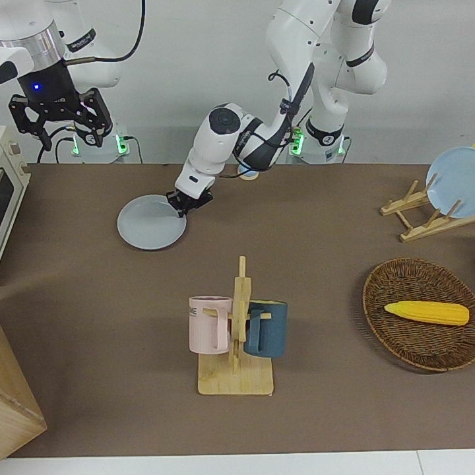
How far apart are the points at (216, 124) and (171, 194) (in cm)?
26.0
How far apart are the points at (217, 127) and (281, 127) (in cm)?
15.9
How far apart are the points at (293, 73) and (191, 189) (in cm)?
33.0
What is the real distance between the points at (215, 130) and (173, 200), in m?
0.262
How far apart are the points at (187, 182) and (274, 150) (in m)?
0.211
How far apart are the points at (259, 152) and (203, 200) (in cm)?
23.8
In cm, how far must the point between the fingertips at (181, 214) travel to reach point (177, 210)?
2.4
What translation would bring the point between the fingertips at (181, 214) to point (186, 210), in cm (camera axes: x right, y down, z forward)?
1.7, -0.7, -2.7
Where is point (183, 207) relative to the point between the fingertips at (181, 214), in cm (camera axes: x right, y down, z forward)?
1.0, -1.5, -5.4
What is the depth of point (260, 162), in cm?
92.5
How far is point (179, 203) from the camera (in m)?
1.086
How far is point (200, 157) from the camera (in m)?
0.899
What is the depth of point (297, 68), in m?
0.852
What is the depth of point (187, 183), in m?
0.923
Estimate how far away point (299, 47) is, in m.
0.834
